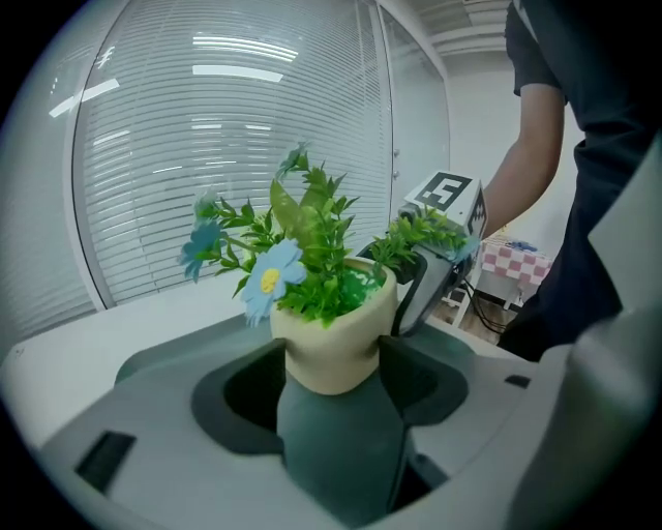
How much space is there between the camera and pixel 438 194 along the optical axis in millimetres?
145

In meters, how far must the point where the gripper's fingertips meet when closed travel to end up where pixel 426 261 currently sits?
0.109

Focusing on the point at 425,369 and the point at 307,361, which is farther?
the point at 307,361

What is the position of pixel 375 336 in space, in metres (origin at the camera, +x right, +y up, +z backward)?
(0.033, -0.052, -0.106)

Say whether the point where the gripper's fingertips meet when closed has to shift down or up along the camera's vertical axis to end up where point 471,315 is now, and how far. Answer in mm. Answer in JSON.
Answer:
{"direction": "down", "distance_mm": 369}

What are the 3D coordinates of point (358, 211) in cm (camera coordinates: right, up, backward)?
(10.4, 21.0, -57.6)

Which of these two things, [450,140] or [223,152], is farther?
[450,140]

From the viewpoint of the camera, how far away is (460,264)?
0.136 metres

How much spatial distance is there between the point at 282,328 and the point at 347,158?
560mm

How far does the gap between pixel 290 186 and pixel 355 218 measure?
27.5cm

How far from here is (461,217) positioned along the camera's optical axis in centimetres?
11.6

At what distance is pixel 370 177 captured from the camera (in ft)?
1.824

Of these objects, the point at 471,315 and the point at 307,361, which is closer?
the point at 307,361

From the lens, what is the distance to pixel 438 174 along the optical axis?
158 mm

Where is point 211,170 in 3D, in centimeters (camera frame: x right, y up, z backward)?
(-28.4, 22.7, -27.8)

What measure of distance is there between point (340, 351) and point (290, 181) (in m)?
0.439

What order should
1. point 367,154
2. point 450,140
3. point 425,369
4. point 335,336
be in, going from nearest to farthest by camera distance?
point 425,369, point 335,336, point 367,154, point 450,140

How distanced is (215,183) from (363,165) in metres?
0.491

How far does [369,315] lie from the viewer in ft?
0.306

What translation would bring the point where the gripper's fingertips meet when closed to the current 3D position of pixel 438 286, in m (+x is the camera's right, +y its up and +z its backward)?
(0.088, 0.035, -0.013)

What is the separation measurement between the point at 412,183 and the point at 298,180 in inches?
25.22

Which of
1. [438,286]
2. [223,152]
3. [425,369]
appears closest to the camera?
[425,369]

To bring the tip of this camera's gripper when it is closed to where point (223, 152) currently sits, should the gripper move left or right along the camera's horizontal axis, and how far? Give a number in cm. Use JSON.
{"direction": "left", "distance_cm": 26.5}

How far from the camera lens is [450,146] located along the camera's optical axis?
0.943 meters

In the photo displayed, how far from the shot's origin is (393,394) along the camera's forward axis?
69 mm

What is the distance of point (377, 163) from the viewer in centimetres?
55.1

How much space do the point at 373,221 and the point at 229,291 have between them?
0.586 m
